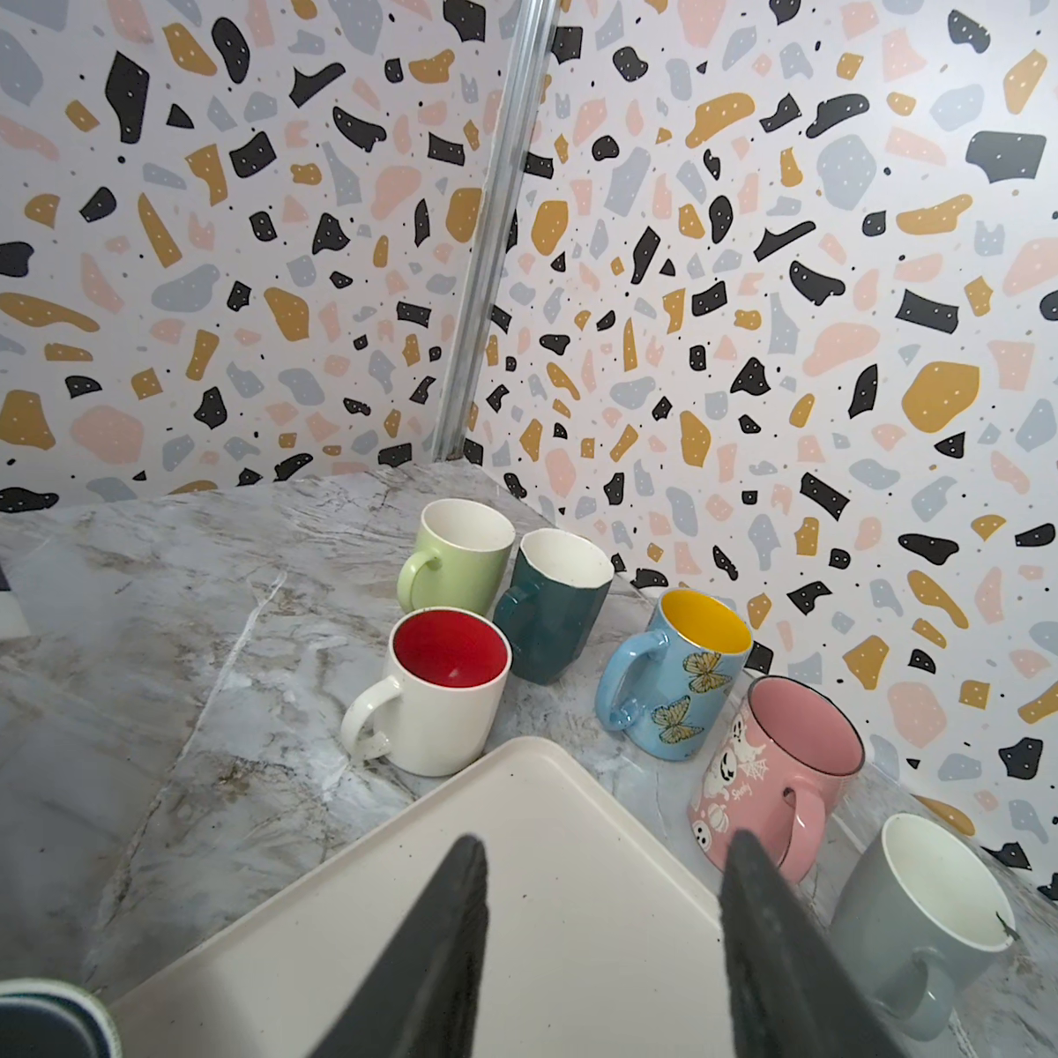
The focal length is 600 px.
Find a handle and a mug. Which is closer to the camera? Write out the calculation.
Handle: pixel (615, 714), depth ≈ 49.3 cm
Mug: pixel (434, 699), depth ≈ 38.4 cm
Comparison: 38.4 < 49.3
Answer: mug
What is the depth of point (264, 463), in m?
0.722
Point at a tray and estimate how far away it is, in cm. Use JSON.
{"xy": [604, 960], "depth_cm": 35.3}
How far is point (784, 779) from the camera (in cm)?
38.6
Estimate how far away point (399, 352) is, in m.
0.798
